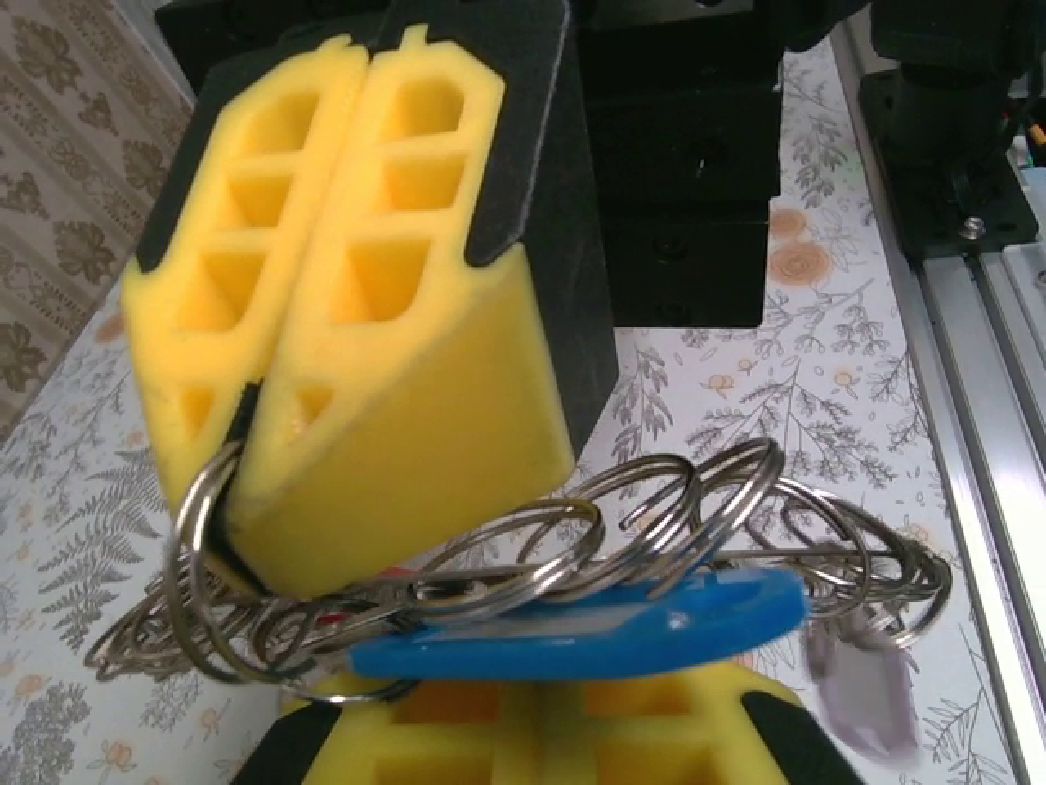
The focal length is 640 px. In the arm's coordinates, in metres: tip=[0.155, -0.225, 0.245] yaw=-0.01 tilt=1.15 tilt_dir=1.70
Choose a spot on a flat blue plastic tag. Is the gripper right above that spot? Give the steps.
Flat blue plastic tag: pixel (574, 641)
Going straight down, the gripper lands at: (540, 626)
Offset right in the picture ≈ 0.014 m
Offset up in the picture ≈ -0.014 m
Picture right, in the arm's axes = (cos(yaw), sin(yaw)) = (cos(-0.01), sin(-0.01)) = (1.000, -0.010)
Picture up, in the arm's axes = (-sin(yaw), cos(yaw)) = (0.010, 1.000)
Move = offset right × picture right + offset up × picture up = 0.014 × (1.000, -0.010) + (-0.014) × (0.010, 1.000) = (0.014, -0.014) m
New position = tip + move = (0.155, -0.225) + (0.014, -0.014) = (0.169, -0.239) m
Length of the move = √(0.014² + (-0.014)²) = 0.01980 m
Lined up (within 0.02 m)? 0.01980 < 0.02, so yes
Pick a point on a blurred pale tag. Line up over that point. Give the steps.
Blurred pale tag: pixel (858, 695)
Going straight down, the gripper lands at: (540, 626)
Offset right in the picture ≈ 0.074 m
Offset up in the picture ≈ 0.037 m (measured in the arm's xy plane; from this camera angle, the point appears below the landing spot)
Picture right, in the arm's axes = (cos(yaw), sin(yaw)) = (cos(-0.01), sin(-0.01)) = (1.000, -0.010)
Picture up, in the arm's axes = (-sin(yaw), cos(yaw)) = (0.010, 1.000)
Move = offset right × picture right + offset up × picture up = 0.074 × (1.000, -0.010) + 0.037 × (0.010, 1.000) = (0.074, 0.036) m
New position = tip + move = (0.155, -0.225) + (0.074, 0.036) = (0.229, -0.189) m
Length of the move = √(0.074² + 0.036²) = 0.082 m
Lined up already (within 0.02 m)? 0.082 ≥ 0.02, so no
